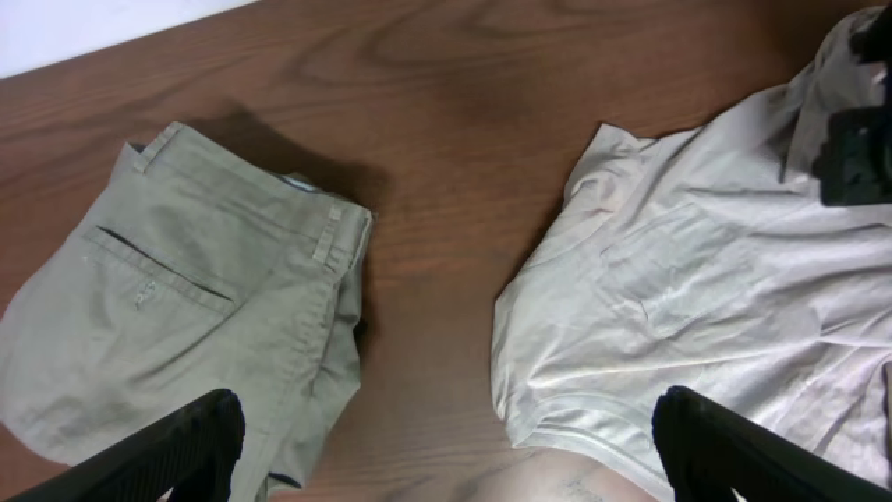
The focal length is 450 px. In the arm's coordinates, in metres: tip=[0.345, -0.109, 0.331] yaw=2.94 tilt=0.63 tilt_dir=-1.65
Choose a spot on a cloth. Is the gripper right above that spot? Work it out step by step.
Cloth: at (190, 299)
Going straight down, the gripper lands at: (479, 346)
Offset right in the picture ≈ -0.215 m
Offset up in the picture ≈ 0.036 m
Picture right, in the arm's axes = (cos(yaw), sin(yaw)) = (cos(2.94), sin(2.94)) = (-0.980, 0.200)
Picture up, in the arm's axes = (-sin(yaw), cos(yaw)) = (-0.200, -0.980)
Move = offset right × picture right + offset up × picture up = -0.215 × (-0.980, 0.200) + 0.036 × (-0.200, -0.980) = (0.203, -0.078) m
Goal = tip + move = (0.345, -0.109) + (0.203, -0.078) = (0.548, -0.187) m
Distance to move = √(0.203² + (-0.078)²) = 0.217 m
Lined up (within 0.02 m)? 0.217 ≥ 0.02, so no
